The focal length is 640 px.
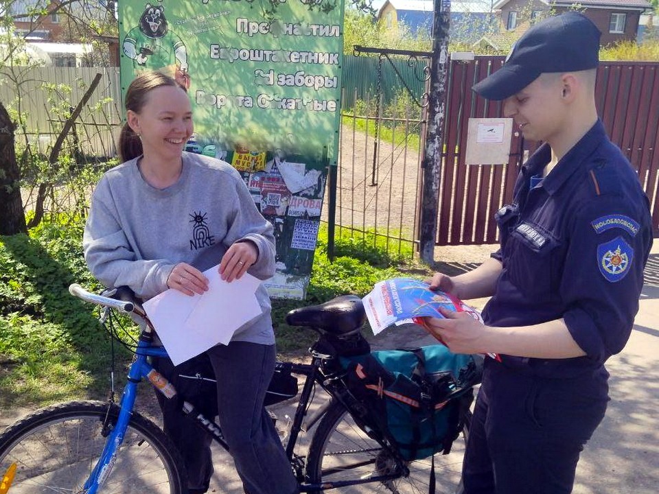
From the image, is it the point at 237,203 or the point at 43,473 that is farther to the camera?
the point at 43,473

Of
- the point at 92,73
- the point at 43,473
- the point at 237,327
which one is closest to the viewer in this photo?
the point at 237,327

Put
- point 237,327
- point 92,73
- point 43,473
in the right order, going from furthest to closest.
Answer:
1. point 92,73
2. point 43,473
3. point 237,327

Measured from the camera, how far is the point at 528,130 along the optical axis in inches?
70.7

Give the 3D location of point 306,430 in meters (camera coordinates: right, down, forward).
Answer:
(-0.10, 0.78, 2.71)

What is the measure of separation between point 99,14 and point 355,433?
6.19 metres

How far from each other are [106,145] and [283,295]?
566 centimetres

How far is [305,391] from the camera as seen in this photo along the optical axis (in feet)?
8.55

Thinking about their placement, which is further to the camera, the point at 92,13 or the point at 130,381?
the point at 92,13

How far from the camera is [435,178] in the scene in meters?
6.20

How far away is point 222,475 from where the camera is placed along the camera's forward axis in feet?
10.4

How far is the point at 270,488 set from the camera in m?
2.38

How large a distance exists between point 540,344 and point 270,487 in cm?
123

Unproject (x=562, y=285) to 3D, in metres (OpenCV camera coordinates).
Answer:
(0.62, 0.10, 1.71)

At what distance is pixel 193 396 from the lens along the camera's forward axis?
2.47 metres

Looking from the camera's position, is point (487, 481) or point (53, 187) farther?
point (53, 187)

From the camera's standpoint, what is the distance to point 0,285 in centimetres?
505

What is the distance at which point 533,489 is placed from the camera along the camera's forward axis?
6.36ft

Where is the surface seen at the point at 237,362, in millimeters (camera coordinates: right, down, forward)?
(-331, 417, 2295)

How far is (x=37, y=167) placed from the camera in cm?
682

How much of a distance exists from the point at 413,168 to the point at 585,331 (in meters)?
11.9

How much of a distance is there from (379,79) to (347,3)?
76 centimetres

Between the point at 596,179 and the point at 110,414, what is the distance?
1.79 meters
